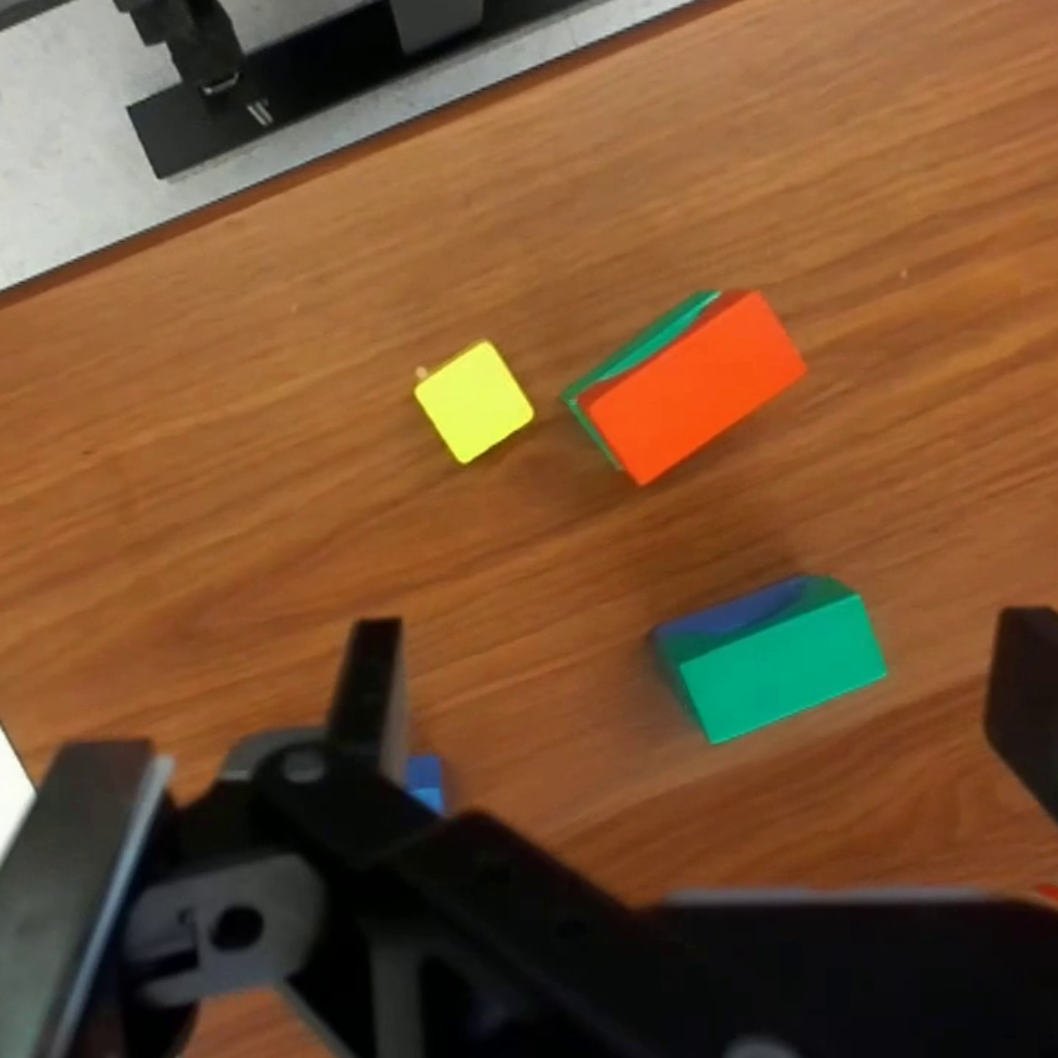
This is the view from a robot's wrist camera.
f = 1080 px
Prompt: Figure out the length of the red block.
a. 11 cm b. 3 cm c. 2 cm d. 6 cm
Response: d. 6 cm

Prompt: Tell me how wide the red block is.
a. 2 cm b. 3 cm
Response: b. 3 cm

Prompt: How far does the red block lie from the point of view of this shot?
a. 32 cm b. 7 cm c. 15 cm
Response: a. 32 cm

